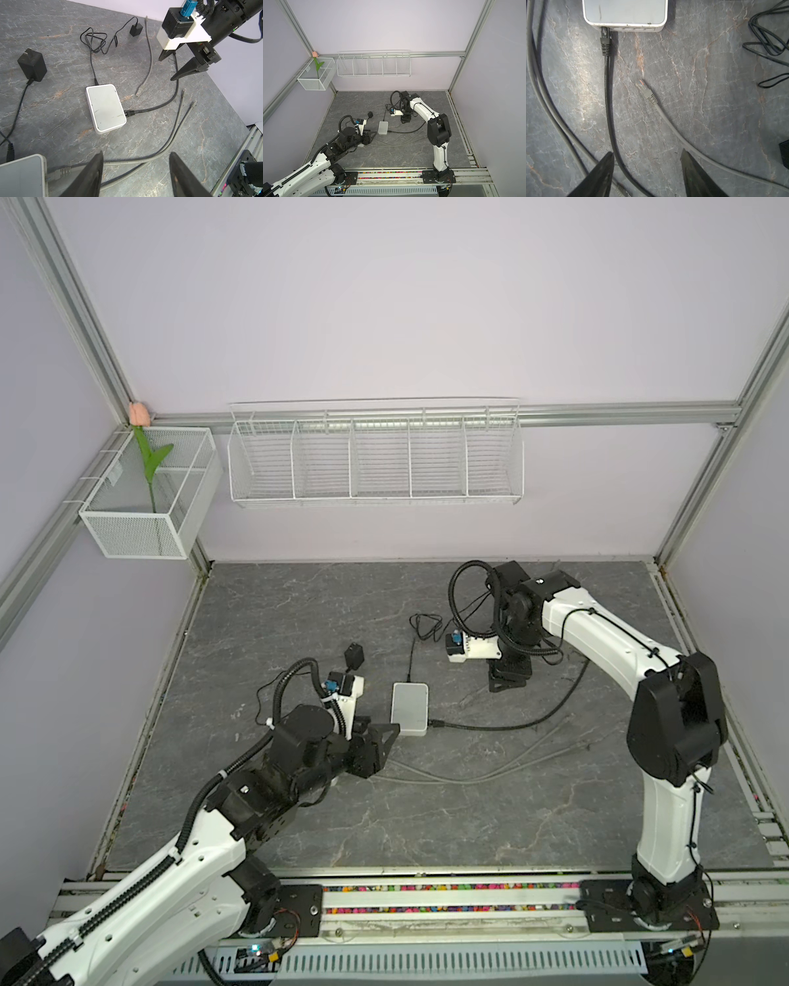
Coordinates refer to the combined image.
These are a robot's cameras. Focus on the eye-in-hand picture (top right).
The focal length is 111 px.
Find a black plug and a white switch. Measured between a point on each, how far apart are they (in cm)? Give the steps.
Black plug: pixel (605, 46), depth ≈ 15.2 cm
White switch: pixel (624, 15), depth ≈ 13.7 cm
Offset across the image ≈ 4.2 cm
Depth offset = 15.2 - 13.7 = 1.5 cm
Straight-line distance = √(offset across the image² + depth offset²) = √(4.2² + 1.5²) = 4.5 cm
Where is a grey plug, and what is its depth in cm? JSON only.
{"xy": [646, 93], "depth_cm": 17.1}
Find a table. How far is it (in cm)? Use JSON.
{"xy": [710, 119], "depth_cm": 19.1}
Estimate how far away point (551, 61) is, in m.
0.17
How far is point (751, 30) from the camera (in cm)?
16.3
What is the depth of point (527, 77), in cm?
17.1
